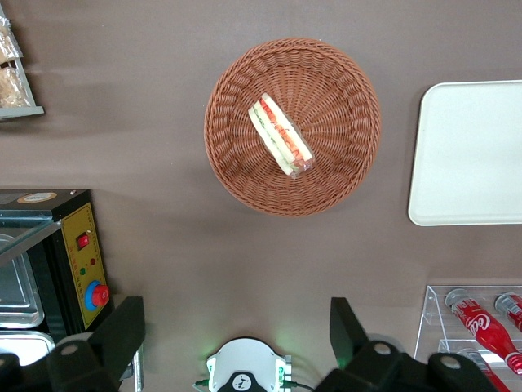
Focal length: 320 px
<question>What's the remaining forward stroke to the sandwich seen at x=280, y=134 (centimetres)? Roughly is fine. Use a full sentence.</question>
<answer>Ignoring sideways offset, the sandwich seen at x=280, y=134 is ahead of the fingertips along the tool axis by 35 centimetres.</answer>
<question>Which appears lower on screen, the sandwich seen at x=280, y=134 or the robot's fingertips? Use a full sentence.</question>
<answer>The robot's fingertips are lower in the photo.</answer>
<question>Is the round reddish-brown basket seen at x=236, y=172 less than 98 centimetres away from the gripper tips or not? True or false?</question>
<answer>true</answer>
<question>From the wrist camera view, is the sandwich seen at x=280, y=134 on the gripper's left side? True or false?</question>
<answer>false</answer>
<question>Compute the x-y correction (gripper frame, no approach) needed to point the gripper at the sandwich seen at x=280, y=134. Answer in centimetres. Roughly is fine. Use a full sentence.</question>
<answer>The sideways and vertical offset from the gripper's axis to the sandwich seen at x=280, y=134 is 4 centimetres right and 10 centimetres up.</answer>
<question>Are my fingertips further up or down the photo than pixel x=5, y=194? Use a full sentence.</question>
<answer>The fingertips are further down in the photo.</answer>
